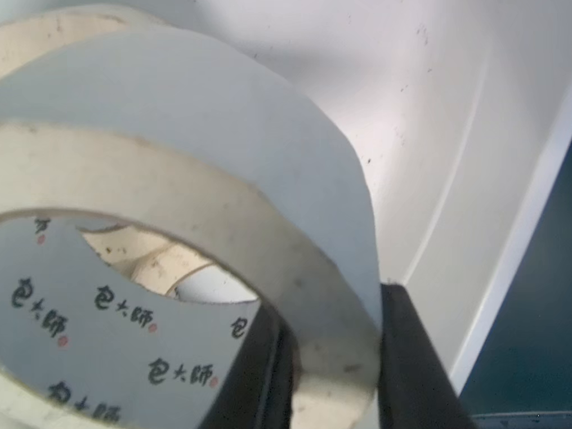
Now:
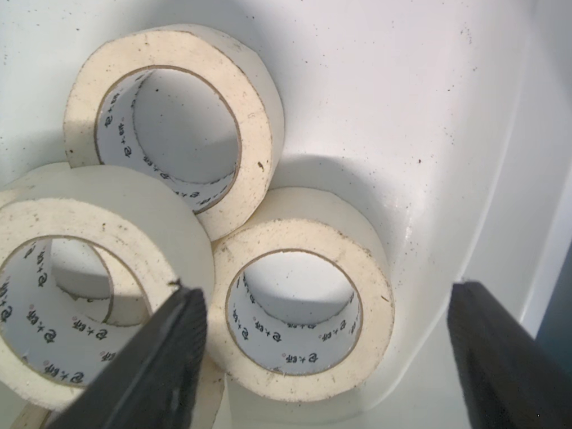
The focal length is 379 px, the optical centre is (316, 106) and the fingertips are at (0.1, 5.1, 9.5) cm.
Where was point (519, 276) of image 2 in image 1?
[474, 283]
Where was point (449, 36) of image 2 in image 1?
[405, 35]
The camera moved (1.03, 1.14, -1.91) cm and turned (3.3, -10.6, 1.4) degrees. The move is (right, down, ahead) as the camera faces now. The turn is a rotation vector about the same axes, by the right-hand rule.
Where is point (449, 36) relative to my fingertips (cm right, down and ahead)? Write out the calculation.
Match in image 1: (405, 35)
Lens distortion: small
Without the rotation = (405, 35) rotated by (-3.3, 10.6, -1.4) degrees = (480, 51)
Shift in x = 480 - 449 = 31 px
Pixels from centre = 480 - 316 = 164 px
Depth = (focal length · move right - pixels from centre · move ahead) / shift = (379 · 1.03 - 164 · (-1.91)) / 31 = (390.37 - (-313.24)) / 31 = 703.61 / 31 = 22.7 cm
Right of the camera ≈ 8.0 cm
Down from the camera ≈ -3.9 cm
From the fingertips = (right, down, depth) - fingertips = (8.0, -3.9, 22.7) - (0.1, 5.1, 9.5) = (7.9, -9.0, 13.2) cm
Would the fingertips close on that exact spot? no
